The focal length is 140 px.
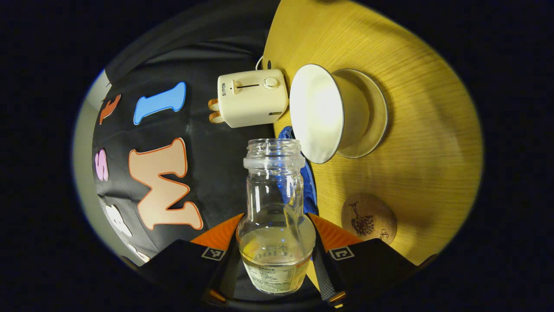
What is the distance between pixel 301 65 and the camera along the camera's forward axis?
18.9cm

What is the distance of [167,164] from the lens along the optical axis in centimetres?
35.2

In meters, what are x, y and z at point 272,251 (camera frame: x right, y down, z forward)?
(-0.003, 0.068, 0.069)

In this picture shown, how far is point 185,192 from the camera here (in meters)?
0.363

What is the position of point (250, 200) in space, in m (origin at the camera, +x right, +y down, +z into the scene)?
(-0.018, 0.033, 0.088)

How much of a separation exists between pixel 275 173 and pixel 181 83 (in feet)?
1.852

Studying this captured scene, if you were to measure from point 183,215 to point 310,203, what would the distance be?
0.406 metres

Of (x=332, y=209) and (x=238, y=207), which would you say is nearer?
(x=332, y=209)

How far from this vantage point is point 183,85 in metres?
0.364

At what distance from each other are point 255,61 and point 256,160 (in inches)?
22.31

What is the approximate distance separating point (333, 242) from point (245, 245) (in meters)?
0.060

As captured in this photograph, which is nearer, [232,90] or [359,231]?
[359,231]

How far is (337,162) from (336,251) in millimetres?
146

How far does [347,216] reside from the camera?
0.544ft

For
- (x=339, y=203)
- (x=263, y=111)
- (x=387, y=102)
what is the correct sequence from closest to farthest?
(x=387, y=102), (x=339, y=203), (x=263, y=111)

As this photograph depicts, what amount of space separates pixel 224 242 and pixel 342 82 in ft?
0.522

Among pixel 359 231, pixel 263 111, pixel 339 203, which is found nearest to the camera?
pixel 359 231

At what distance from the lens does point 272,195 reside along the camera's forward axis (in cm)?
8.3

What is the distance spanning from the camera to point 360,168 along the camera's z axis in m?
0.140

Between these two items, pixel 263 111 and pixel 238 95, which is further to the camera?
pixel 263 111

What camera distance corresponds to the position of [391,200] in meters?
0.096

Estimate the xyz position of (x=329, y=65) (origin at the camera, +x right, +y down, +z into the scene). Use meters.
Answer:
(0.069, -0.137, 0.133)

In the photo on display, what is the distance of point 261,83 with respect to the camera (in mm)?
235
